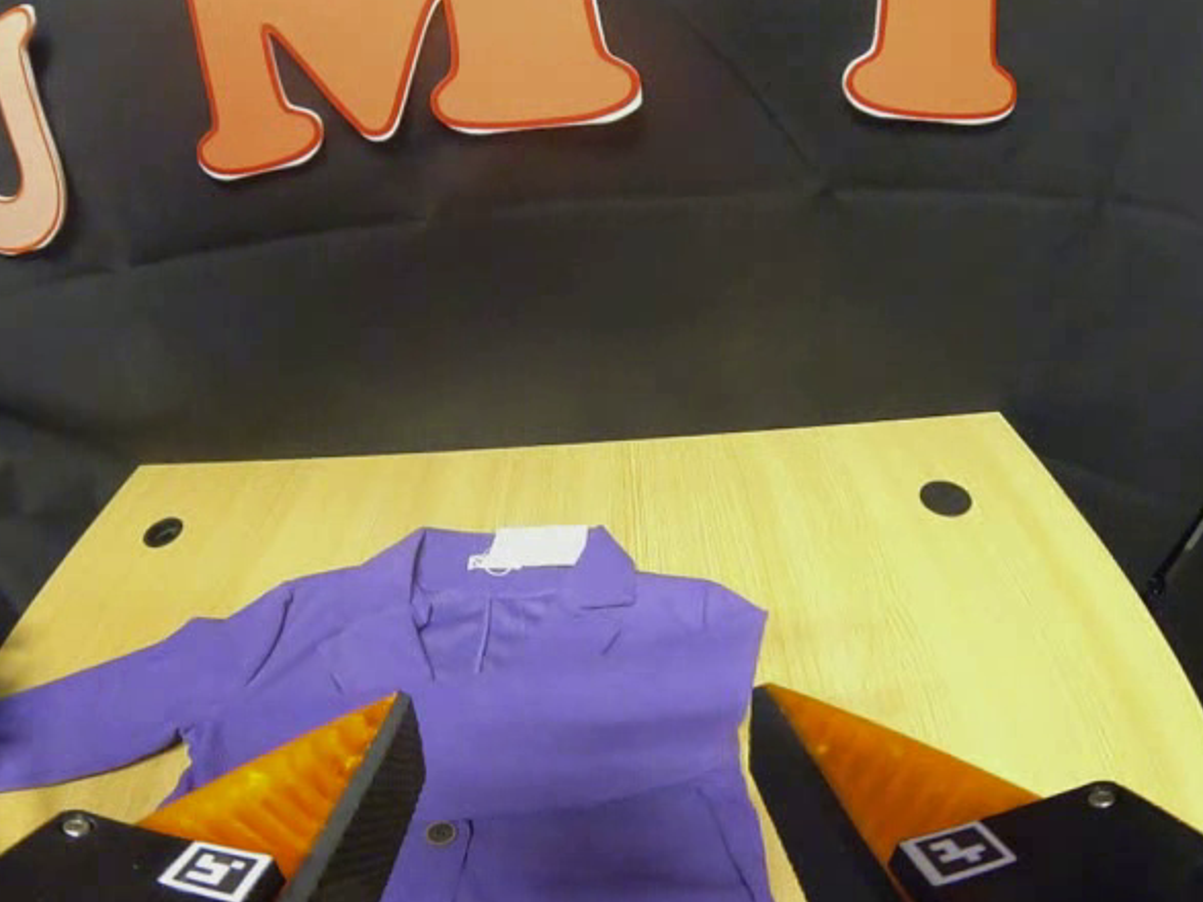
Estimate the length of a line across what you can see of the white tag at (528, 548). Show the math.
True size ~ 9.0 cm
Edges: (483, 551), (584, 546)
Size in the image = sqrt((584 - 483)**2 + (551 - 546)**2) = 101 px
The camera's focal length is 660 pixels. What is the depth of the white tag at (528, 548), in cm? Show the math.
Depth = focal length * true size / size in the image = 660 * 9.0 / 101 = 58.8 cm
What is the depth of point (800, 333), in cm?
59.1
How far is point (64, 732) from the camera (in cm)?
38.5
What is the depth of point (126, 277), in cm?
54.6
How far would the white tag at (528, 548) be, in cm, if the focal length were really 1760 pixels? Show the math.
Depth = focal length * true size / size in the image = 1760 * 9.0 / 101 = 156.8 cm
